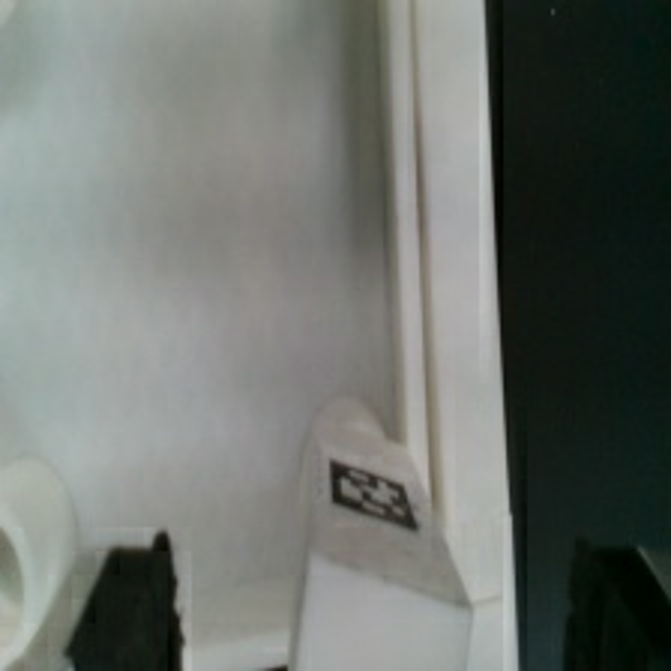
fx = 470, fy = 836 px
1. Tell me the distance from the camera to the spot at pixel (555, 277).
Its depth is about 6.7 in.
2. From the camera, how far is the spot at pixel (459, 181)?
Depth: 5.5 in.
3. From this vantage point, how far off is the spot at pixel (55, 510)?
6.5 in or so.
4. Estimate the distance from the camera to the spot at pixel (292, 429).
About 6.7 in from the camera.
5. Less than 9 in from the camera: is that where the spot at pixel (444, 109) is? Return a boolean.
True
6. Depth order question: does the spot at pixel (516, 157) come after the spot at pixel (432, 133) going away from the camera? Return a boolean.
True
